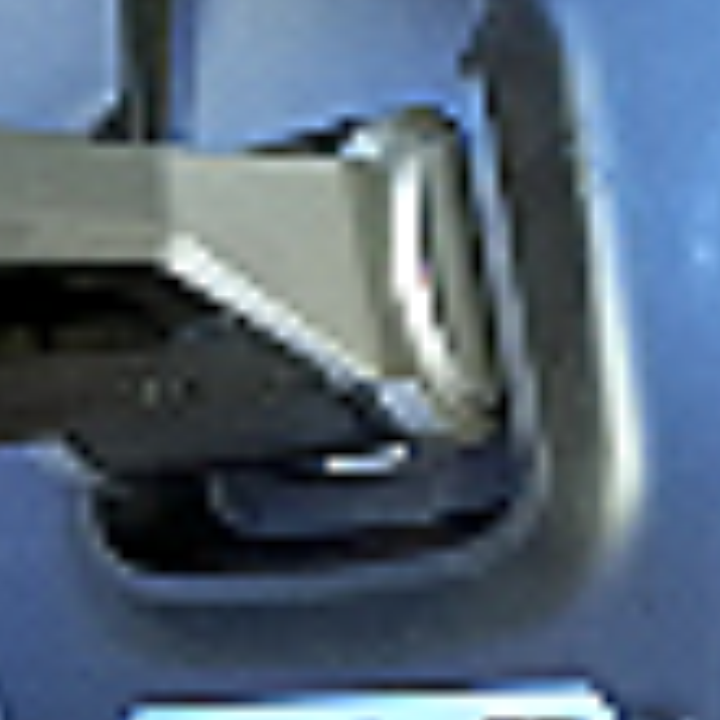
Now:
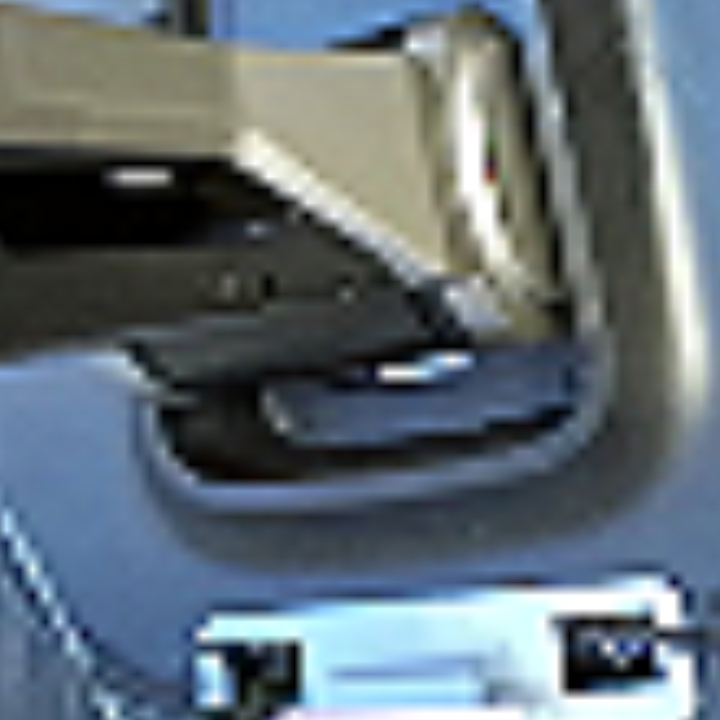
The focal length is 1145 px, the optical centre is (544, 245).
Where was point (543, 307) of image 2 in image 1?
[483, 411]
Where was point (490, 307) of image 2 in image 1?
[426, 410]
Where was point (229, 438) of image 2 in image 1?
[167, 529]
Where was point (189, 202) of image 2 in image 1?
[120, 304]
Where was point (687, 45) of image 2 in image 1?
[631, 151]
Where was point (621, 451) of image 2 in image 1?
[557, 553]
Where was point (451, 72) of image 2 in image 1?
[393, 173]
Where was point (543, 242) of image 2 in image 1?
[479, 344]
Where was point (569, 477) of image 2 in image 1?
[506, 576]
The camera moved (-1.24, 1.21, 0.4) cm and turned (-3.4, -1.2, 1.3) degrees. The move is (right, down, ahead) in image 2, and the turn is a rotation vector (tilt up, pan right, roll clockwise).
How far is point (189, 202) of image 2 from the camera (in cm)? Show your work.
In image 1: (120, 304)
Lens distortion: small
Without the rotation = (120, 304) rotated by (3.4, 1.2, -1.3) degrees = (148, 245)
Disparity in y = 245 - 202 = 43 px
Pixels from centre = 245 - 245 = 0 px
Depth = (focal length * move down - pixels from centre * move ahead) / disparity = (1145 * 1.21 - 0 * 0.4) / 43 = (1385.45 - 0) / 43 = 1385.45 / 43 = 32.2 cm
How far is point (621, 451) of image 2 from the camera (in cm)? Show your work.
In image 1: (557, 553)
Lens distortion: small
Without the rotation = (557, 553) rotated by (3.4, 1.2, -1.3) degrees = (587, 481)
Disparity in x = 587 - 621 = -34 px
Pixels from centre = 587 - 544 = 43 px
Depth = (focal length * move right - pixels from centre * move ahead) / disparity = (1145 * (-1.24) - 43 * 0.4) / (-34) = (-1419.8 - 17.2) / (-34) = -1437 / (-34) = 42.3 cm
